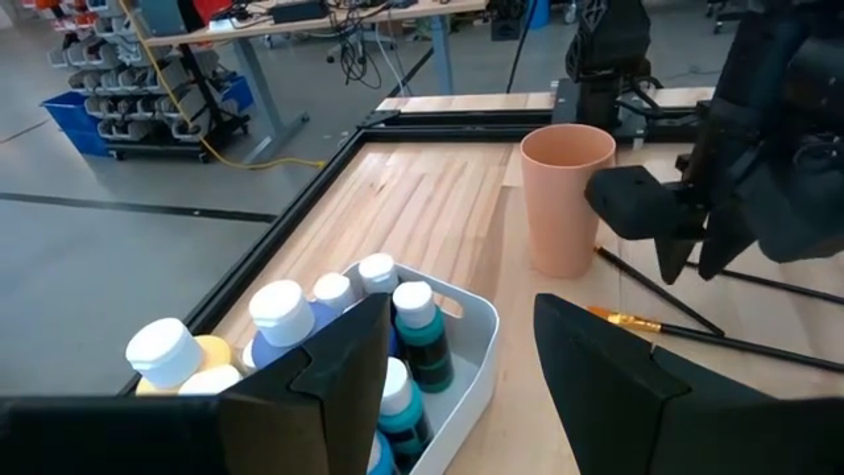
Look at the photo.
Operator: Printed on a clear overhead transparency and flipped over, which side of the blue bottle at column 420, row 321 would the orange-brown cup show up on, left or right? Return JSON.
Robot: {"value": "left"}
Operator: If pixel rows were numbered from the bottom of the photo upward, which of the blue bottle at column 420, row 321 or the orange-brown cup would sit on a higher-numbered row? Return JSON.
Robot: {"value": "the orange-brown cup"}
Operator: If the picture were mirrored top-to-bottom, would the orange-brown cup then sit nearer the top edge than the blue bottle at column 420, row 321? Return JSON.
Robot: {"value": "no"}
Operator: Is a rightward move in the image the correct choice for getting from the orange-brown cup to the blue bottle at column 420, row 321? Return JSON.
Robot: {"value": "no"}
